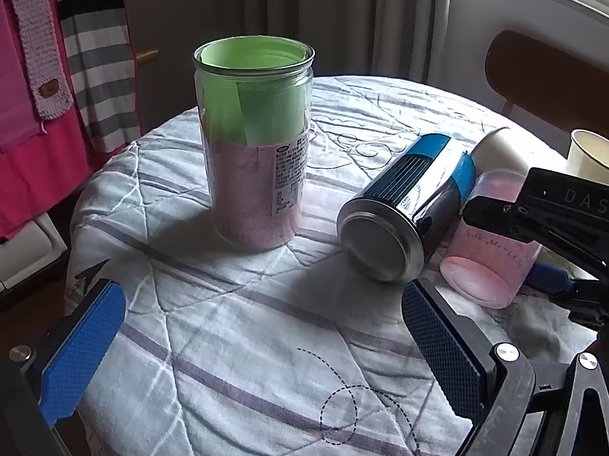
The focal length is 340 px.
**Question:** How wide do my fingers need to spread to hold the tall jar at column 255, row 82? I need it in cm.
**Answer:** 6.0cm

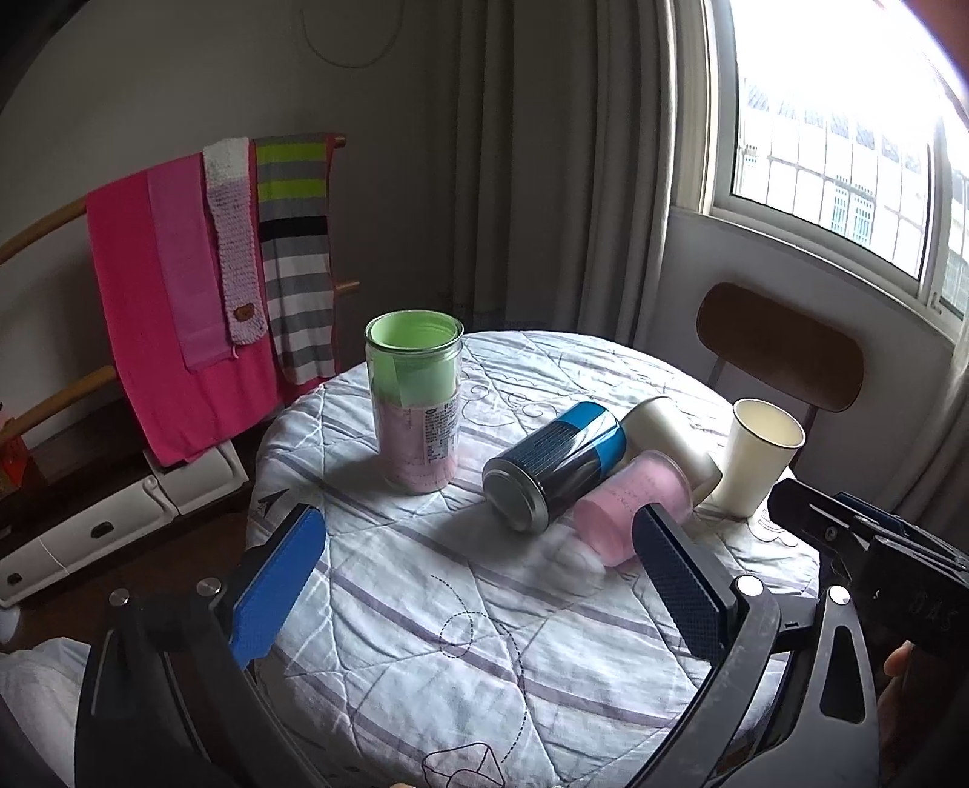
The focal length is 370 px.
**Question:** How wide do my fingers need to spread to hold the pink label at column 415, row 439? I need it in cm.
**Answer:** 5.9cm

